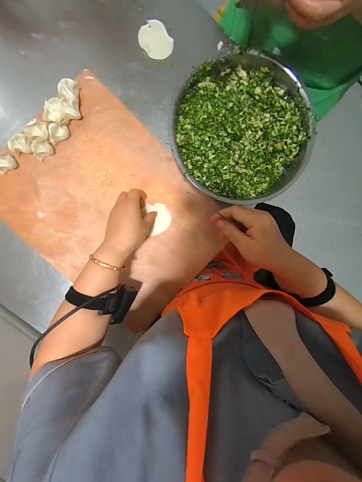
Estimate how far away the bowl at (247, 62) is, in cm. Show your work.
Edge pixels: (236, 48), (236, 205)
Actual size: about 33.0 cm
Size in pixels = 205 - 48 = 157 px
Focal length: about 190 px
Distance = focal length * actual size / size in pixels = 190 * 33.0 / 157 = 39.9 cm
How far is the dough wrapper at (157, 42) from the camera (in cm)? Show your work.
Edge pixels: (146, 21), (169, 56)
Actual size: about 9.3 cm
Size in pixels = sqrt((169 - 146)^2 + (56 - 21)^2) = 42 px
Distance = focal length * actual size / size in pixels = 190 * 9.3 / 42 = 42.1 cm
